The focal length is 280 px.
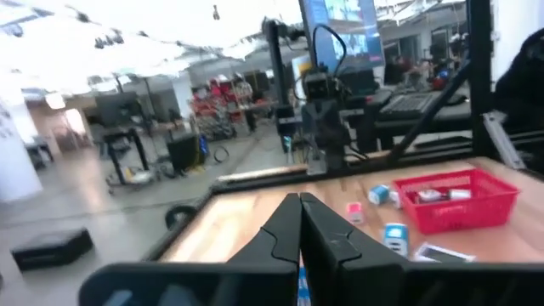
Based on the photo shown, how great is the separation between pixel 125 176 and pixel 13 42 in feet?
8.27

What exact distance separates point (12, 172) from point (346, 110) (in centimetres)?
529.7

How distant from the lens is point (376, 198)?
0.55m

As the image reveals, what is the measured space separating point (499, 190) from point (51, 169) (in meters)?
6.20

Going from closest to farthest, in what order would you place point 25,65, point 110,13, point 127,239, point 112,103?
point 127,239
point 112,103
point 110,13
point 25,65

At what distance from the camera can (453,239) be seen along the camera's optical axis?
40.6 centimetres

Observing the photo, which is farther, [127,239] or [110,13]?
[110,13]

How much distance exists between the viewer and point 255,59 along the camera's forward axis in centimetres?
480.1

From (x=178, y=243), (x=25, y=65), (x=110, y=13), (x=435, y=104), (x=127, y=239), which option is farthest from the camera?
(x=25, y=65)

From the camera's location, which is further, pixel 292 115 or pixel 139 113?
pixel 139 113

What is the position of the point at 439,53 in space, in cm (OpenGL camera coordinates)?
(253.1, 155.6, -417.4)

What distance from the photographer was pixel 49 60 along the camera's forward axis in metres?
4.29

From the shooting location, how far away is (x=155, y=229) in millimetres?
2624

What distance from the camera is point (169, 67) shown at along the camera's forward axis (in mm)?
4663

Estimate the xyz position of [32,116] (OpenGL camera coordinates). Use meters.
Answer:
(-3.999, 0.640, -4.501)

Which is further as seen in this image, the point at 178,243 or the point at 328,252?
the point at 178,243

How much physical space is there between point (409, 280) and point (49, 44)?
5733 mm

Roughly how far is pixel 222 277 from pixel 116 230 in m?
3.28

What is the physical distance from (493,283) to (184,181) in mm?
3978

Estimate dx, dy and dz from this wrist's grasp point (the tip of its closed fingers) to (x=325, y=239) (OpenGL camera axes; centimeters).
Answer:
(0.3, -0.2, 4.0)

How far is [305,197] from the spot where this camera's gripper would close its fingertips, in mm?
9

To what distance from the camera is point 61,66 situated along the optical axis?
4.37 metres

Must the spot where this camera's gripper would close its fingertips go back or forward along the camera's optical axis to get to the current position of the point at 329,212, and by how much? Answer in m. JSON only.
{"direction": "back", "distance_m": 0.024}

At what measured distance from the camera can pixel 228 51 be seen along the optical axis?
472.0 cm

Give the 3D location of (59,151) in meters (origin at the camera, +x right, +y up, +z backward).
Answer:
(-3.706, 0.067, -4.702)

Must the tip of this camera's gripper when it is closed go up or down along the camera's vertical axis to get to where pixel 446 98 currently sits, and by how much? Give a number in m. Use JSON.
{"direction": "up", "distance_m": 0.160}

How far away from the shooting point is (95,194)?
4.05 meters
